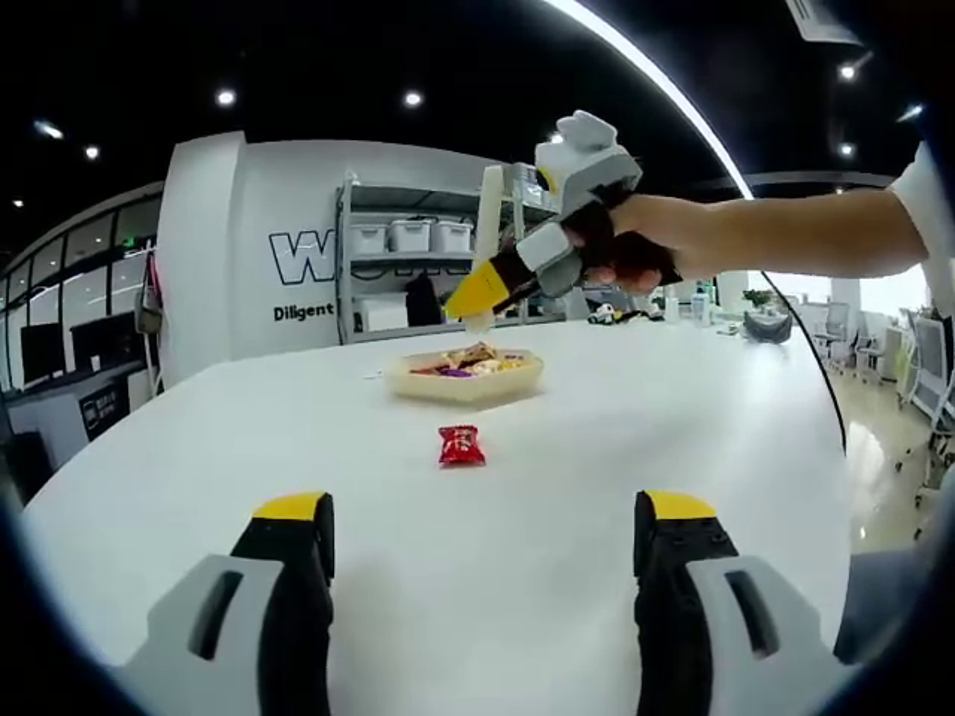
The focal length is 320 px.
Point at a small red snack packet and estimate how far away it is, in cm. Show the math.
Position in the image: (461, 445)
Opposite edges: (442, 446), (479, 446)
Size in the image = 479 - 442 = 37 px
Physical size ≈ 2.7 cm
Distance = focal length · physical size / size in the image = 320 · 2.7 / 37 = 23.4 cm
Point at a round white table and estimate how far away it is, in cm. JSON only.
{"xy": [627, 433], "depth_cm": 24.0}
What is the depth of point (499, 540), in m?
0.13
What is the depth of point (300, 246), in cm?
222.8
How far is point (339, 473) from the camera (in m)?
0.20
